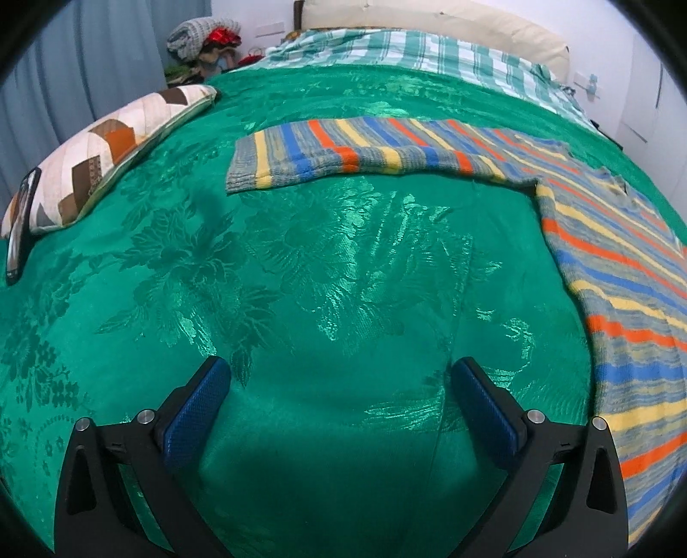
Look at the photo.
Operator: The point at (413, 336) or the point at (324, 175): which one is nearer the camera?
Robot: point at (413, 336)
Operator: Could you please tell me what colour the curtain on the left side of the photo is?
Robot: Greyish blue
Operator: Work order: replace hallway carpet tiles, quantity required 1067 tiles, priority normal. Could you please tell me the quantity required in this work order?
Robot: 1067 tiles
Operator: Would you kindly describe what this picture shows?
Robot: A two-fingered gripper is held over a bed with a shiny green floral cover, on which lie a striped knitted garment, a patterned cushion and a dark phone-like object.
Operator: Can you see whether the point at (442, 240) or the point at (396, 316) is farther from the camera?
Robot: point at (442, 240)
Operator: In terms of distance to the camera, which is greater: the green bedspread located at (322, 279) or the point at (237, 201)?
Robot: point at (237, 201)
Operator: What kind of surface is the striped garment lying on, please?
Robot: A bed with a shiny green cover
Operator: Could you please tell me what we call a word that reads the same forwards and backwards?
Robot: A palindrome
